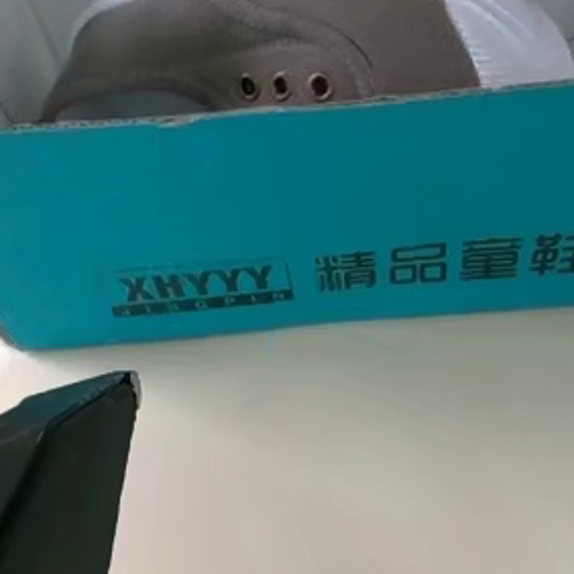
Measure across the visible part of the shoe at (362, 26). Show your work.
Actual size ≈ 14.4 cm
Edge pixels: (70, 55), (540, 9)
Size in pixels = √((540 - 70)² + (55 - 9)²) = 472 px
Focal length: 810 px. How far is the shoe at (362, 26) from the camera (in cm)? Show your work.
Depth = focal length · actual size / size in pixels = 810 · 14.4 / 472 = 24.7 cm
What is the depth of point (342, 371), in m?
0.234
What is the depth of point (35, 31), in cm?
26.5
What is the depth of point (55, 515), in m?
0.074
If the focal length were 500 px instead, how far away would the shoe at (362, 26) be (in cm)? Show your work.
Depth = focal length · actual size / size in pixels = 500 · 14.4 / 472 = 15.3 cm
